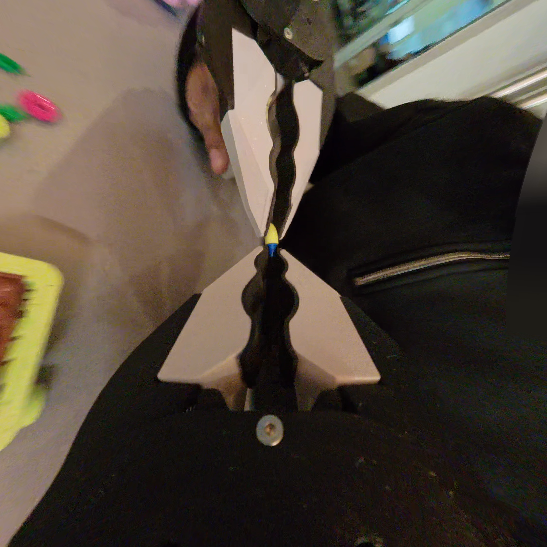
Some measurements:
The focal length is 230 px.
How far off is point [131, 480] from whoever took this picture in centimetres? 4.3 centimetres.
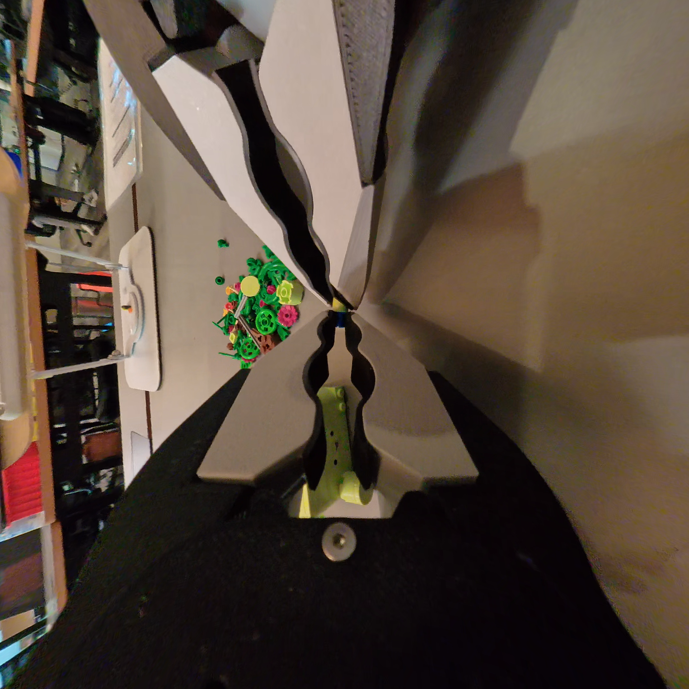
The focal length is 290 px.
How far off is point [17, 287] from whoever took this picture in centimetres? 28.3 centimetres.
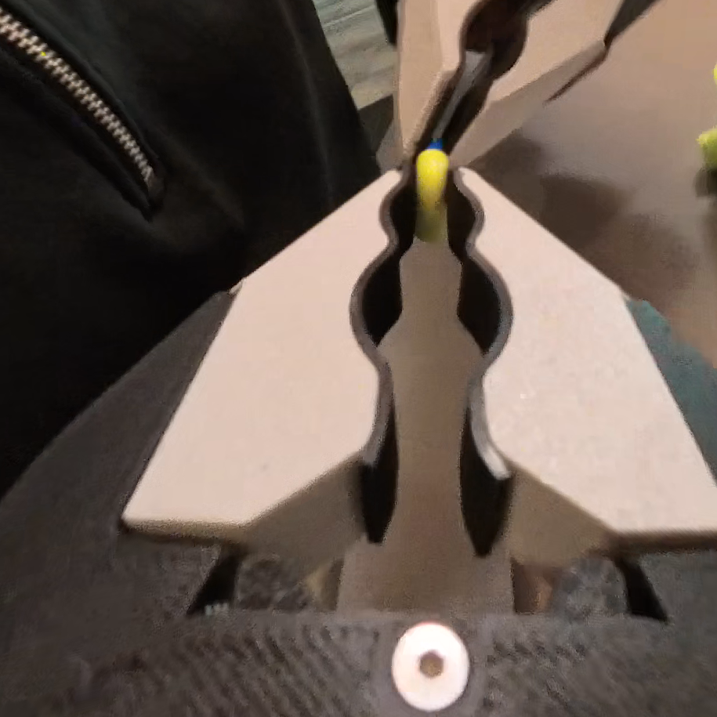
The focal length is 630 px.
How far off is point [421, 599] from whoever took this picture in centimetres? 19.1 centimetres.
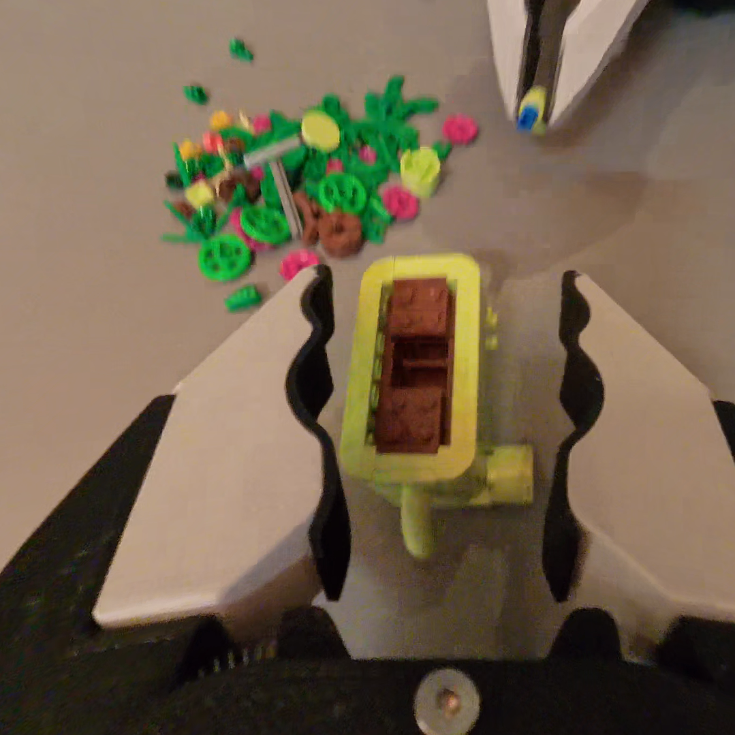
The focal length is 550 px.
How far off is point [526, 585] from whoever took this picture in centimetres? 16.4 centimetres.
